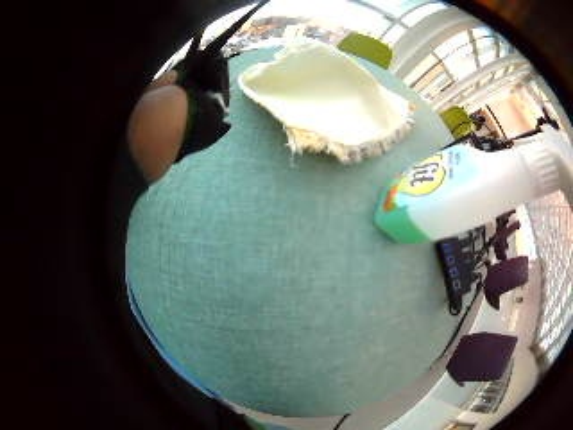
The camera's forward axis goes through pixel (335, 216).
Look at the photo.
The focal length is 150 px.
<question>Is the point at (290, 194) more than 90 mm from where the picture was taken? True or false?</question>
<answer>true</answer>
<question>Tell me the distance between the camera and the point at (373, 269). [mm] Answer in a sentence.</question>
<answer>I'd estimate 150 mm.</answer>
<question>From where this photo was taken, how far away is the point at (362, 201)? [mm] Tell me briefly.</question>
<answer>Depth: 163 mm.</answer>
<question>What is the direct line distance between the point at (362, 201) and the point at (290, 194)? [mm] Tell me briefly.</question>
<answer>~78 mm</answer>
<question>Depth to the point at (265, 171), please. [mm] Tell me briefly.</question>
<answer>Looks like 136 mm.</answer>
